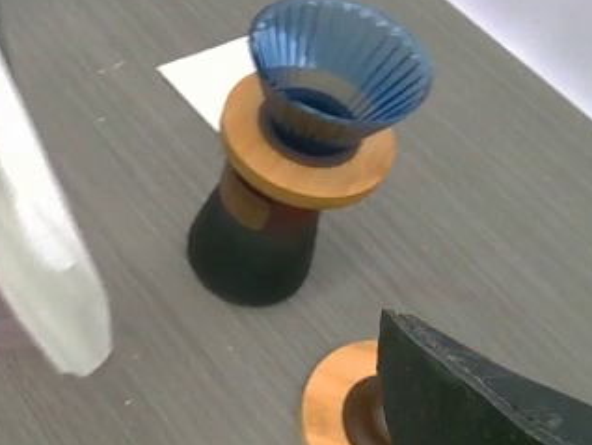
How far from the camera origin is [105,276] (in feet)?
1.593

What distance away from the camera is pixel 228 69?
0.642 metres

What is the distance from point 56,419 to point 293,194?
196 mm

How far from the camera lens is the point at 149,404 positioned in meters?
0.441

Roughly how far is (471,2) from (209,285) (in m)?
0.472

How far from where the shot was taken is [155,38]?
2.117 ft

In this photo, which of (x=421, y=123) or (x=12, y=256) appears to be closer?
(x=12, y=256)

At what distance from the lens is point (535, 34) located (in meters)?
0.767

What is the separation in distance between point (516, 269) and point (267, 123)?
28.0cm

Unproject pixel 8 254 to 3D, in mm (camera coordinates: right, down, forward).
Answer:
(-73, 8, 176)

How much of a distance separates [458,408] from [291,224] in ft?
1.111

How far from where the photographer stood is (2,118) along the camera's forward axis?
15.6 centimetres

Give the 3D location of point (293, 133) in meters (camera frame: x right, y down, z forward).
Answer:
(-0.002, -0.046, 0.380)

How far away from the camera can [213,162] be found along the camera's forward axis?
0.574m

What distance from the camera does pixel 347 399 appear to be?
468 millimetres

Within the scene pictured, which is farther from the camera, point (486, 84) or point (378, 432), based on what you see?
point (486, 84)

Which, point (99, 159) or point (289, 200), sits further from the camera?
point (99, 159)
